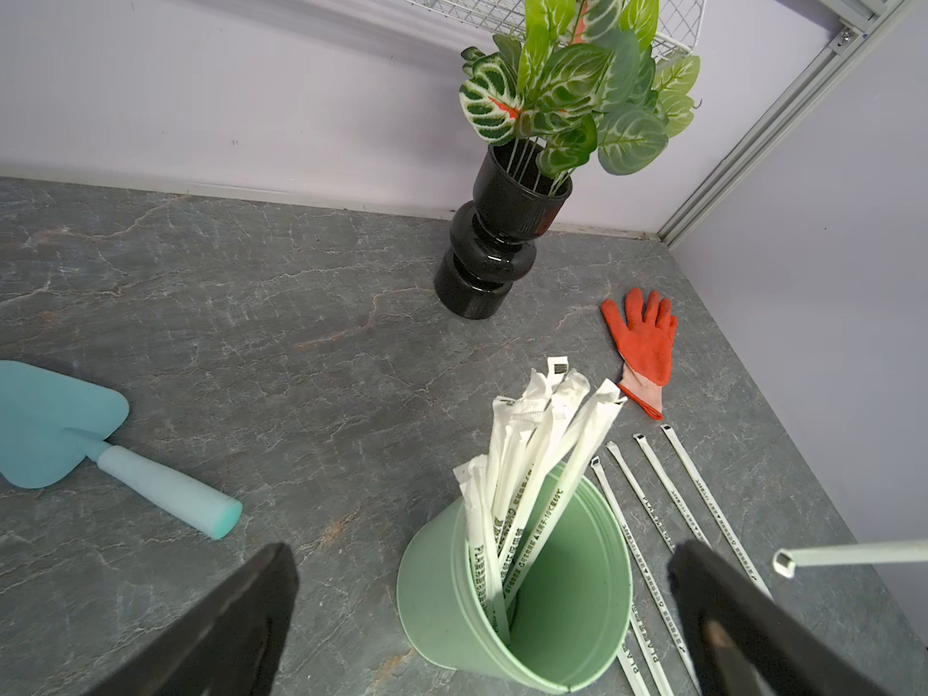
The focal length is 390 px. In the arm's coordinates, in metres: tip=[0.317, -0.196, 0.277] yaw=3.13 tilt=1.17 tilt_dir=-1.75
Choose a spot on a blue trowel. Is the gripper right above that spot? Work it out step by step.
Blue trowel: pixel (35, 421)
Going straight down, the gripper lands at: (340, 635)
Offset right in the picture ≈ -0.234 m
Offset up in the picture ≈ 0.110 m
Picture right, in the arm's axes = (cos(yaw), sin(yaw)) = (cos(3.13), sin(3.13)) = (-1.000, 0.012)
Picture up, in the arm's axes = (-sin(yaw), cos(yaw)) = (-0.012, -1.000)
Move = offset right * picture right + offset up * picture up = -0.234 * (-1.000, 0.012) + 0.110 * (-0.012, -1.000) = (0.233, -0.113) m
New position = tip + move = (0.317, -0.196) + (0.233, -0.113) = (0.550, -0.309) m
Distance to move = sqrt(0.233^2 + (-0.113)^2) = 0.259 m
Lined up (within 0.02 m)? 0.259 >= 0.02, so no
